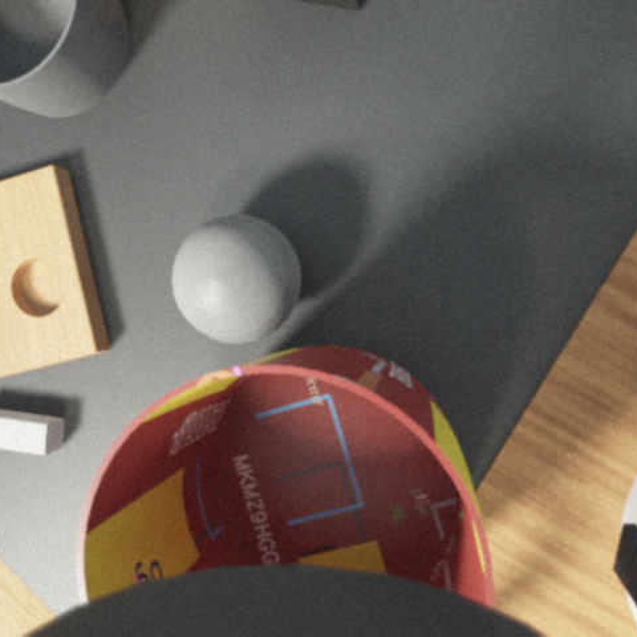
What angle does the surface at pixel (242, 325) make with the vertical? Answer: 40 deg
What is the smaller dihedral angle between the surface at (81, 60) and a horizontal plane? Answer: 89 deg
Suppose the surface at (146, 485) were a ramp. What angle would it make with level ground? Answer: 90 deg
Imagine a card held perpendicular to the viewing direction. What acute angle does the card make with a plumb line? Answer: 81 deg
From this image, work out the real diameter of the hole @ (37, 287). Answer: 2 cm
